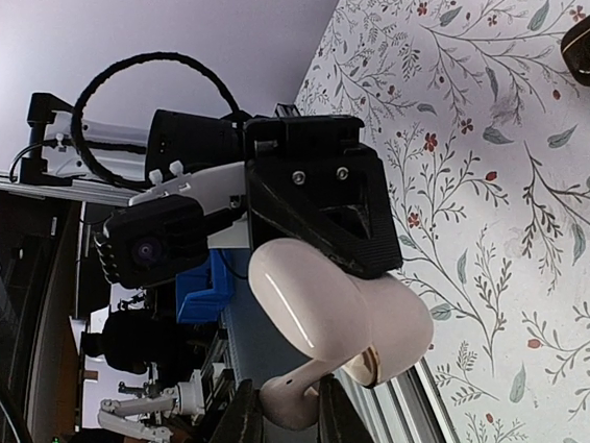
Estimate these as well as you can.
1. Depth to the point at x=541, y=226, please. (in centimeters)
20.9 cm from the camera.
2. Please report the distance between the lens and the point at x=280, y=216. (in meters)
Roughly 0.148 m from the viewpoint.
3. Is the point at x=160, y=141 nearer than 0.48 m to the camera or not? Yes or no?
yes
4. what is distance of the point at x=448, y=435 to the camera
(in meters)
It's 0.248 m away.
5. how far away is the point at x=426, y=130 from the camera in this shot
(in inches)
Its depth is about 12.8 in.
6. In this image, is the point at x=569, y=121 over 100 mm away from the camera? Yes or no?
yes
